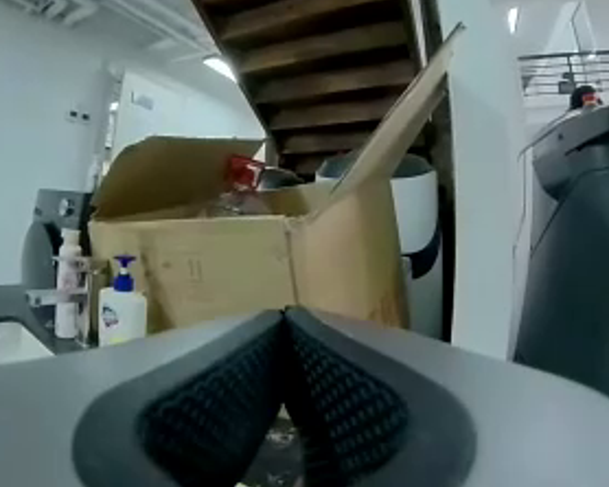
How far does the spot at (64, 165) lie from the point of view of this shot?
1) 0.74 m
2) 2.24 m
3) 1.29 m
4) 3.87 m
2
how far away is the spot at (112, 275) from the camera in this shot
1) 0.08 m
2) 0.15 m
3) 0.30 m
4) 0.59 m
4
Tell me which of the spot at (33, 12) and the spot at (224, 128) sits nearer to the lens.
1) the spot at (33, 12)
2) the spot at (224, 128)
1
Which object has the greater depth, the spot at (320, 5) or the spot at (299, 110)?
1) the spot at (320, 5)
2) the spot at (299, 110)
2
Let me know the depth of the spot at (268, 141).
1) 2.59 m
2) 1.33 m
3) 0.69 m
1
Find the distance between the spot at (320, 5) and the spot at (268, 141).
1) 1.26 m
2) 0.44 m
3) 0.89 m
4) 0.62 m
1
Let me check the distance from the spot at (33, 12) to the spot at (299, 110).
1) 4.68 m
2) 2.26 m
2
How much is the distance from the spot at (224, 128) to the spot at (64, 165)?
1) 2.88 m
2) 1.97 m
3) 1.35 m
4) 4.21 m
2
